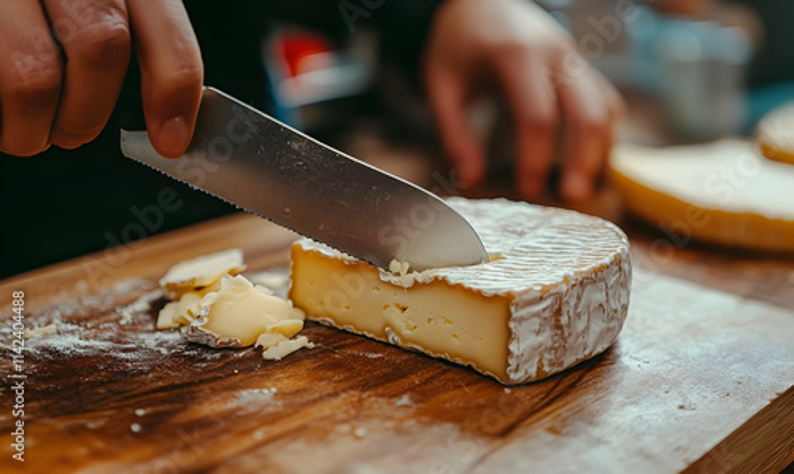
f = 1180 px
Query: What depth would a depth sensor at the camera report for the knife @ x=312, y=190 (millimeters)? Just the number.
Result: 496
Query: Estimate depth: the cheese slice @ x=486, y=301. Use millimeters. Just the number.
Result: 474
Query: Say the depth of the surface at x=83, y=306. Use millimeters. Just the number.
Result: 547
Query: Estimate the distance from the camera to the surface at x=216, y=134. Use millimeters. Just the number.
Result: 482
Query: How far from the camera would you say the surface at x=154, y=2 is (millimeters)? Just the number.
Result: 451
Query: Report the point-to-point distance between the surface at x=83, y=306 and the cheese slice @ x=486, y=301. Use millimeters. Just the number.
Result: 195
Query: what is distance of the surface at x=231, y=118 to the camera
Use millimeters. Just the number.
Result: 483
Query: need distance the knife @ x=312, y=190 to the surface at x=216, y=134
Use millimeters. Just the number.
Result: 46
